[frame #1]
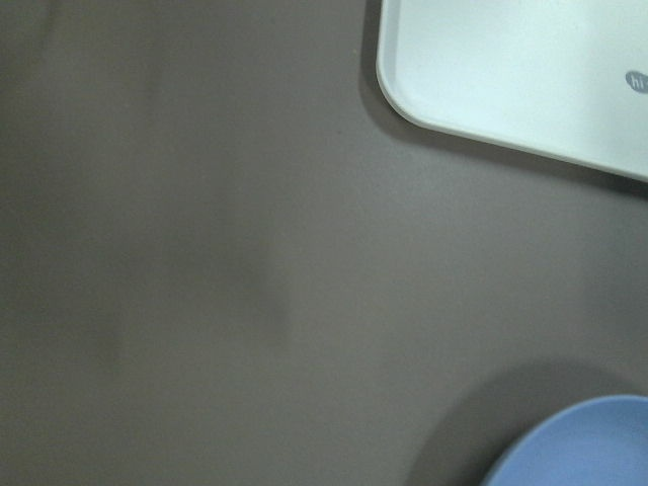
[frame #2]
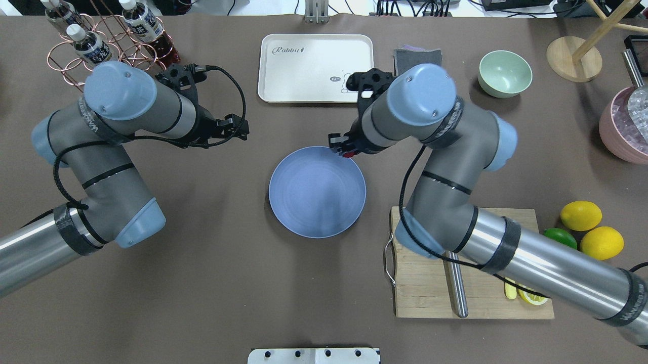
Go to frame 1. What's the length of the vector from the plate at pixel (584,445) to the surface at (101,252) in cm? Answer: 28.2
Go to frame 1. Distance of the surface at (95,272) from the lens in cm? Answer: 22.5
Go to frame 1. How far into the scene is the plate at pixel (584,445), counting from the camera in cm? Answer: 26.8
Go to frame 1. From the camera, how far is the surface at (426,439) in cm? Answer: 25.2
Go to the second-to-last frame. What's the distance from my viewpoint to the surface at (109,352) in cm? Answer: 22.1
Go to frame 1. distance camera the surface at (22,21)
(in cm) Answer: 23.6
